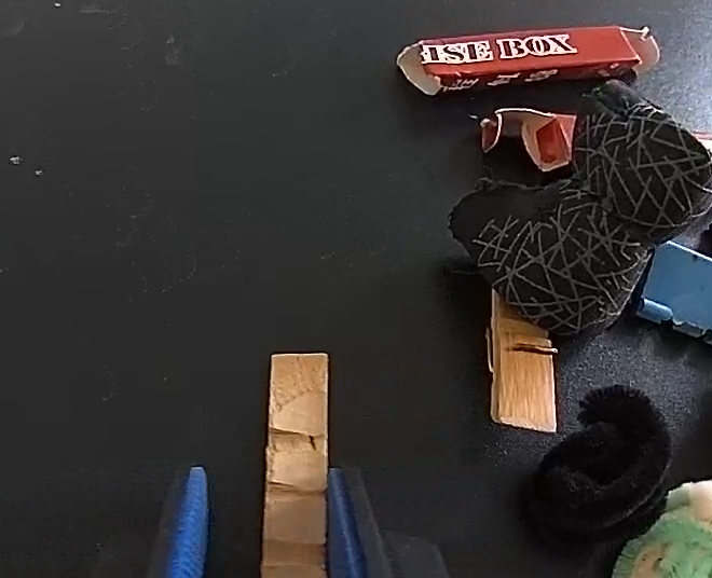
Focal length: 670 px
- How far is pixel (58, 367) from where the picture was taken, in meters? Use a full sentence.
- The distance from the camera to pixel (58, 367) is 0.130 meters.
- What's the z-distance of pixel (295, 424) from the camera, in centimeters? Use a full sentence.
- The range from the camera to pixel (295, 424) is 13.1 centimeters.
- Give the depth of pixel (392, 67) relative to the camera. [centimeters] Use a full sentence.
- Pixel (392, 67) appears at a camera distance of 19.2 centimeters.
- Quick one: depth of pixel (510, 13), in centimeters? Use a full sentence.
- Pixel (510, 13) lies at roughly 21.9 centimeters from the camera.
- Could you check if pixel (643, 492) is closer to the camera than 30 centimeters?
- yes
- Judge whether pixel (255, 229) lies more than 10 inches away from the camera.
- no
